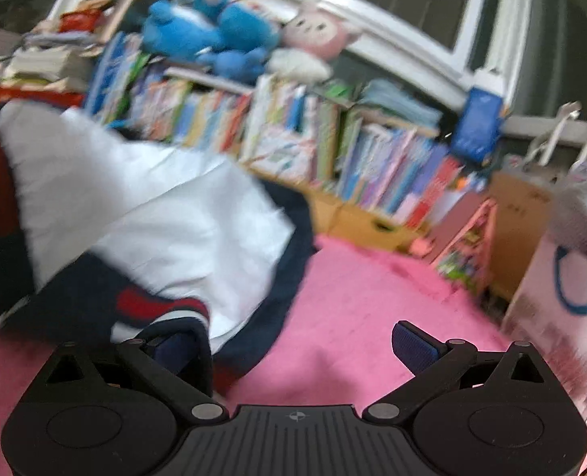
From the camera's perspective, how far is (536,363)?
61 mm

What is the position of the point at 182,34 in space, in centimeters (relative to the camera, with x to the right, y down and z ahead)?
(-23.2, -43.0, 49.7)

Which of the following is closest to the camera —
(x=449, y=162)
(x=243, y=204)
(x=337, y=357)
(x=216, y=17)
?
(x=337, y=357)

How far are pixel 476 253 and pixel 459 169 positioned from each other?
0.24 m

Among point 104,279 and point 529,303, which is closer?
point 104,279

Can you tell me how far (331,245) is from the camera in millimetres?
593

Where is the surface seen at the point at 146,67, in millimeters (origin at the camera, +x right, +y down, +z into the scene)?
(-310, -363, 508)

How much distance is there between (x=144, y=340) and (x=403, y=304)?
15.79 inches

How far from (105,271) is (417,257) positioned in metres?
0.58

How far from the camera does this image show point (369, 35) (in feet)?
2.27

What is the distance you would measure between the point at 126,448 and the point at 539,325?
538mm

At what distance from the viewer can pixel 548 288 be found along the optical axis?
0.35 meters

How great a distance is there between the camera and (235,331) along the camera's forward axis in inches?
7.48

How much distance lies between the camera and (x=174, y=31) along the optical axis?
1.595ft

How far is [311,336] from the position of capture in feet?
0.83

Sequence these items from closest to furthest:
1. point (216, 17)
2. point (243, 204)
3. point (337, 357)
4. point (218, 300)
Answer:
1. point (218, 300)
2. point (337, 357)
3. point (243, 204)
4. point (216, 17)

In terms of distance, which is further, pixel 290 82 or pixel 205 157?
pixel 290 82

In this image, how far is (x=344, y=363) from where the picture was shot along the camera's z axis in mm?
231

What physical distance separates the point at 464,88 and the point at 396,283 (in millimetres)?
695

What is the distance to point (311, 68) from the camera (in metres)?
0.61

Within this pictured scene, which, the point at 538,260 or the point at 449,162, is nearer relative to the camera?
the point at 538,260

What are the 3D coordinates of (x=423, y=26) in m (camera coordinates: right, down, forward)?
(0.405, -0.677, 0.715)

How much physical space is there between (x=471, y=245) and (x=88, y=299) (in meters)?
0.64
